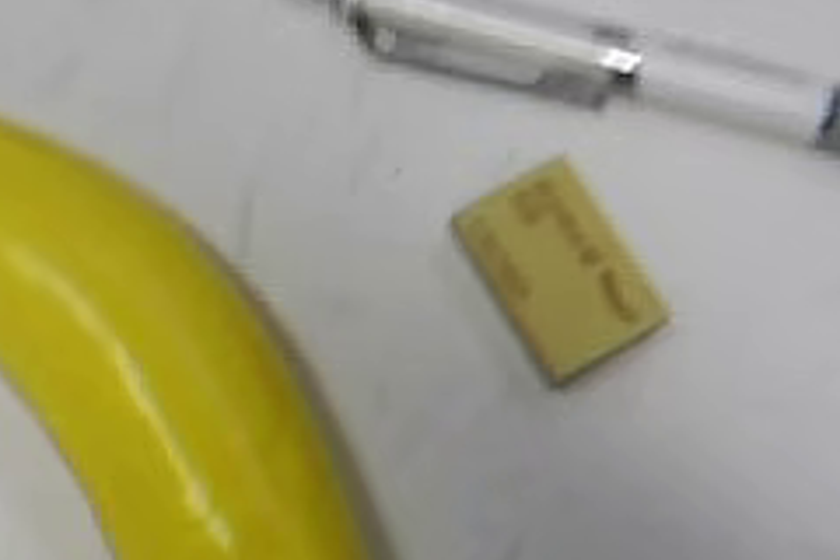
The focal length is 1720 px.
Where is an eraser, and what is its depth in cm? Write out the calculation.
Pixel: (544, 250)
Endpoints: (507, 187), (612, 352)
Size in pixels = √((612 − 507)² + (352 − 187)²) = 196 px
Actual size ≈ 3.1 cm
Depth = focal length × actual size / size in pixels = 1720 × 3.1 / 196 = 27.2 cm
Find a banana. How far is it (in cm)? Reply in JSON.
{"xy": [124, 330], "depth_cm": 24.0}
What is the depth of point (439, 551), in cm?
26.6
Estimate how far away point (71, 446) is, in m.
0.243
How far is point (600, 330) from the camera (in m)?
0.264
